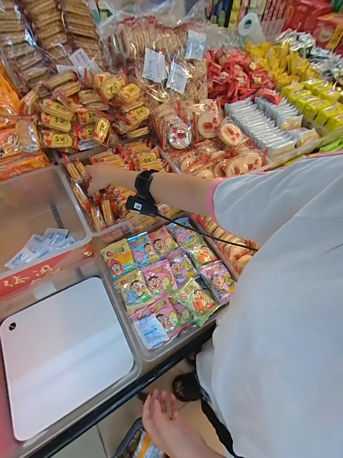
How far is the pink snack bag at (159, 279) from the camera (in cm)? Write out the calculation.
Endpoints: (153, 263), (165, 294)
Physical size ≈ 8.7 cm
Size in the image = sqrt((165 - 153)^2 + (294 - 263)^2) = 33 px
Focal length ≈ 200 px
Distance = focal length * physical size / size in the image = 200 * 8.7 / 33 = 52.7 cm
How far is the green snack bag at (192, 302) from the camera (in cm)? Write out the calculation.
Endpoints: (182, 285), (210, 316)
Physical size ≈ 10.2 cm
Size in the image = sqrt((210 - 182)^2 + (316 - 285)^2) = 42 px
Distance = focal length * physical size / size in the image = 200 * 10.2 / 42 = 48.6 cm
